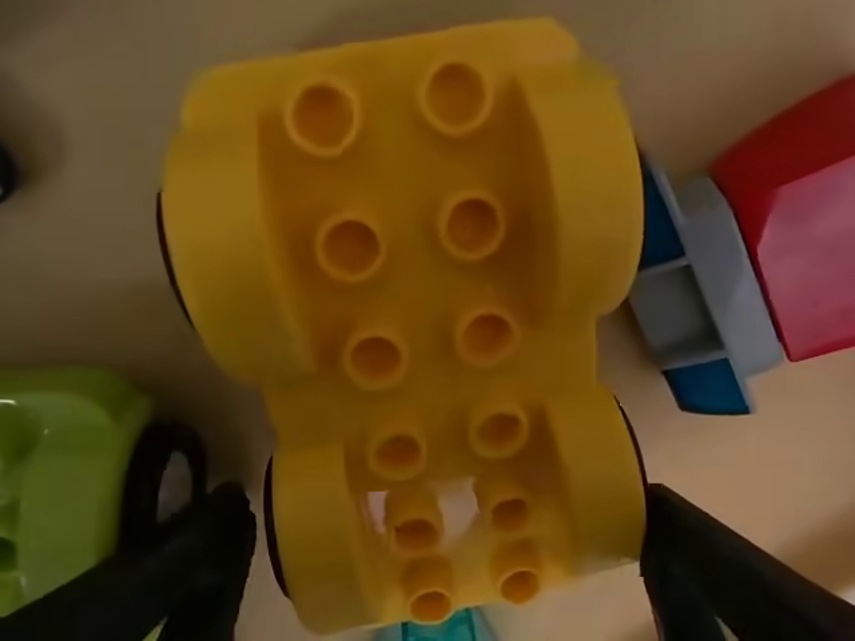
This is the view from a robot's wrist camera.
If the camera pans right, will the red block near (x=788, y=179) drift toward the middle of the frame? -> yes
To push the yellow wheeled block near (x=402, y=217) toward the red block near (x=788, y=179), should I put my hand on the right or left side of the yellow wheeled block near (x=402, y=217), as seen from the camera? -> left
